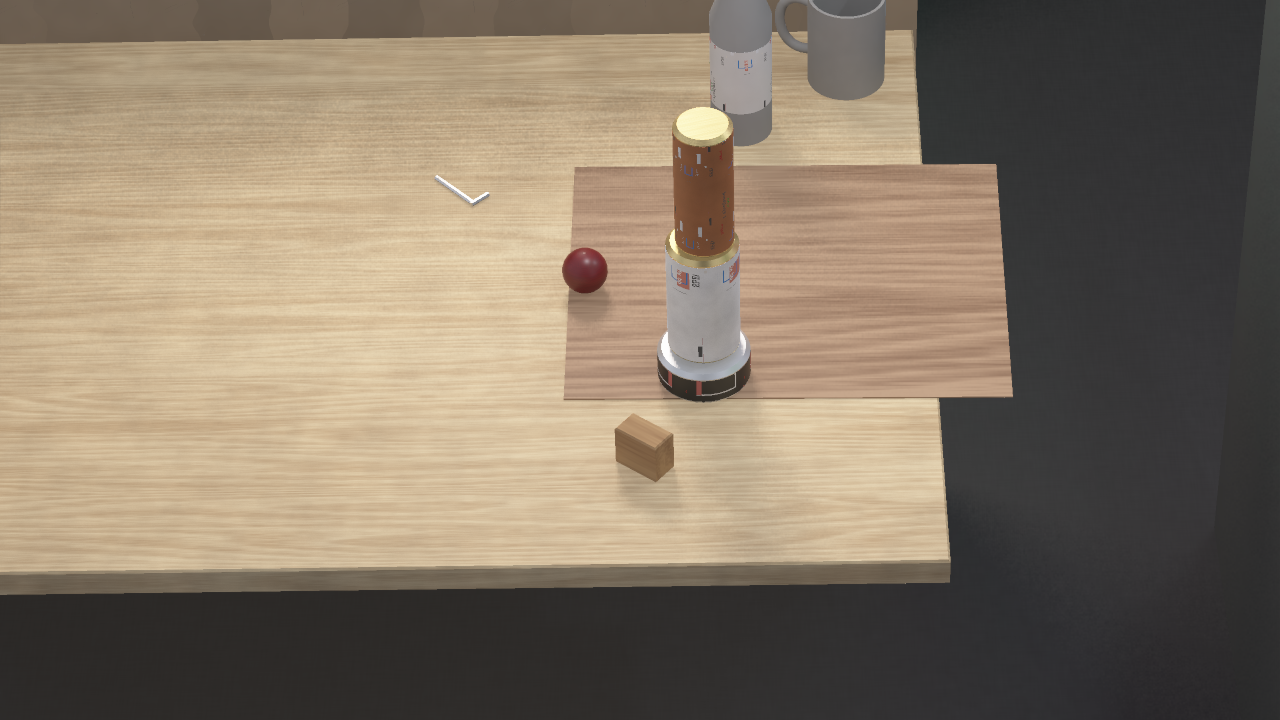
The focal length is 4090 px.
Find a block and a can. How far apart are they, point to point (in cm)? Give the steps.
Block: at (644, 447), depth ≈ 361.3 cm
Can: at (702, 302), depth ≈ 363.9 cm
Offset in the image plane ≈ 13.8 cm
Depth offset = 363.9 - 361.3 = 2.6 cm
Distance = √(offset in the image plane² + depth offset²) = √(13.8² + 2.6²) = 14.0 cm
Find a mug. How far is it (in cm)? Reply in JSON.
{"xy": [841, 45], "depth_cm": 398.3}
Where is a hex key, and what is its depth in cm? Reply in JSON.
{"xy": [462, 194], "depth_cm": 392.8}
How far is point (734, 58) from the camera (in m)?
3.907
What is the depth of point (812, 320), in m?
3.786
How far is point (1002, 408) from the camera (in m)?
4.747
